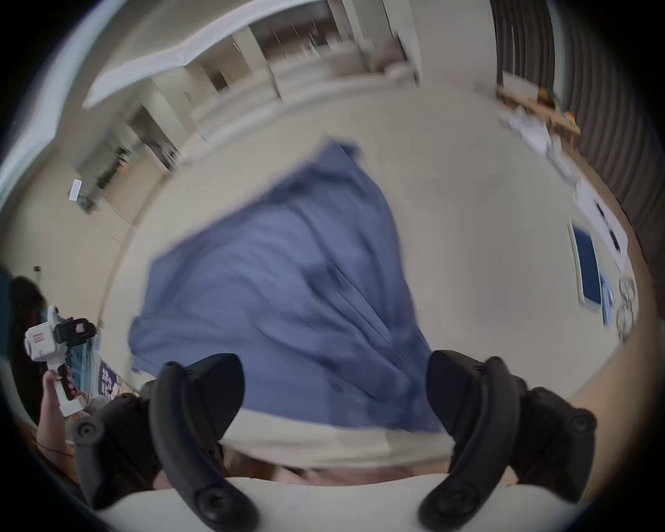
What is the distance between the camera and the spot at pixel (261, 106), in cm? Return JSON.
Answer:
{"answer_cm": 168.6}
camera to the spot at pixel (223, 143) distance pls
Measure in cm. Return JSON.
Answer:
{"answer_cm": 156.6}
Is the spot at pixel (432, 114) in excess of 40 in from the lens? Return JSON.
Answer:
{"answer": false}
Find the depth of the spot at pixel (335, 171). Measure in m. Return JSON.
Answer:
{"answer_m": 0.355}
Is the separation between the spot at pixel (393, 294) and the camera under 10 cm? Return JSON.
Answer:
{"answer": false}
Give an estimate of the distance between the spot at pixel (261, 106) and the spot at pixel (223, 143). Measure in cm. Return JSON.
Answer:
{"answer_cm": 66.7}
